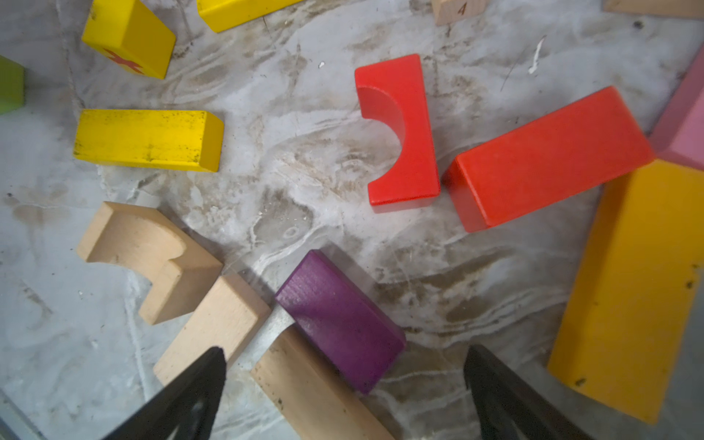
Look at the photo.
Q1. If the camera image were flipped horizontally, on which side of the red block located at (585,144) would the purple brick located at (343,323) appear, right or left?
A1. right

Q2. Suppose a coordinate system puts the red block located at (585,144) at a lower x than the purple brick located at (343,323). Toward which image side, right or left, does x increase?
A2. left

